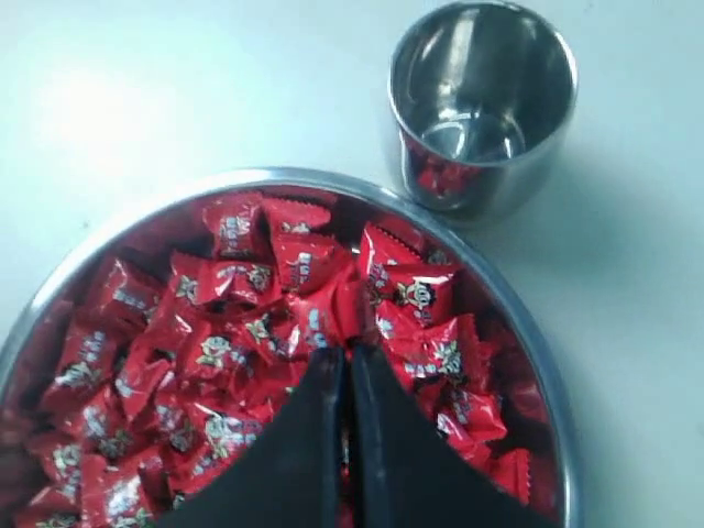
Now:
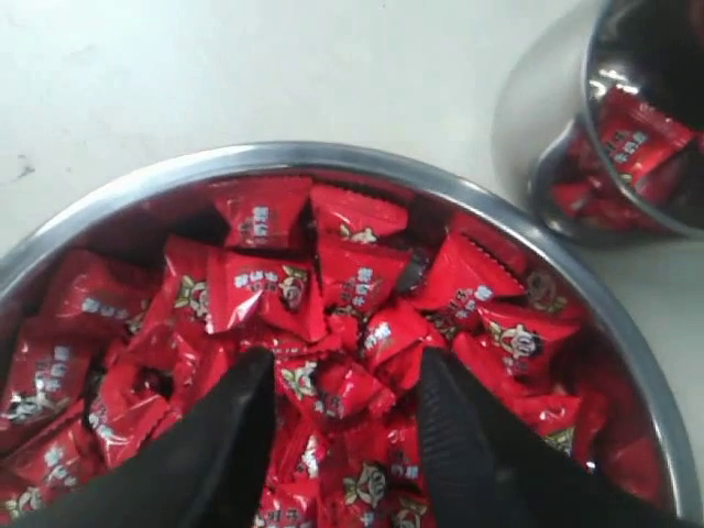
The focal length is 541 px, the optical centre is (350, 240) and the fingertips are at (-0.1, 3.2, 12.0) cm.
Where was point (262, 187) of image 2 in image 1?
[229, 202]
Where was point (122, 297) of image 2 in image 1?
[140, 291]
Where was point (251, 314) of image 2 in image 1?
[226, 291]
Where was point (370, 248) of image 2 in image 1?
[304, 237]
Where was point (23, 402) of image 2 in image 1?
[71, 368]
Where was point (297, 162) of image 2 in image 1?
[250, 181]
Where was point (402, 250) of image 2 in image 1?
[326, 236]
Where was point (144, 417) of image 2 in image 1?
[153, 374]
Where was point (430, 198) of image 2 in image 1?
[340, 195]
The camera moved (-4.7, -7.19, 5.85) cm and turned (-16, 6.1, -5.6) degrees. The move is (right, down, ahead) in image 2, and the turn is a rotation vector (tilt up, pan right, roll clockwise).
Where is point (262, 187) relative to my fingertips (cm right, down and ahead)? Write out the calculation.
Same point in image 1: (229, 202)
Lens distortion: small
Without the rotation = (229, 202) rotated by (16, -6.1, 5.6) degrees = (169, 23)
Shift in y = 23 - 187 = -164 px
Pixels from centre = 23 - 240 = -217 px
Depth = (focal length * move down - pixels from centre * move ahead) / shift = (541 * (-7.19) - (-217) * 5.85) / (-164) = (-3889.79 - (-1269.45)) / (-164) = -2620.34 / (-164) = 16.0 cm
Right of the camera = (x - centre x) * depth / focal length = (262 - 350) * 16.0 / 541 = -2.6 cm
Down from the camera = (y - centre y) * depth / focal length = (187 - 240) * 16.0 / 541 = -1.6 cm
Offset = (right, down, depth) - fingertips = (-2.6, -1.6, 16.0) - (-0.1, 3.2, 12.0) = (-2.5, -4.8, 4.0) cm
Between the fingers? no
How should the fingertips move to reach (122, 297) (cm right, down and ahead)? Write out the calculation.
Same point in image 1: (140, 291)
Lens distortion: small
Without the rotation = (140, 291) rotated by (16, -6.1, 5.6) degrees = (69, 112)
Shift in y = 112 - 297 = -185 px
Pixels from centre = 112 - 240 = -128 px
Depth = (focal length * move down - pixels from centre * move ahead) / shift = (541 * (-7.19) - (-128) * 5.85) / (-185) = (-3889.79 - (-748.8)) / (-185) = -3140.99 / (-185) = 17.0 cm
Right of the camera = (x - centre x) * depth / focal length = (122 - 350) * 17.0 / 541 = -7.2 cm
Down from the camera = (y - centre y) * depth / focal length = (297 - 240) * 17.0 / 541 = 1.8 cm
Offset = (right, down, depth) - fingertips = (-7.2, 1.8, 17.0) - (-0.1, 3.2, 12.0) = (-7.1, -1.4, 5.0) cm
Between the fingers? no
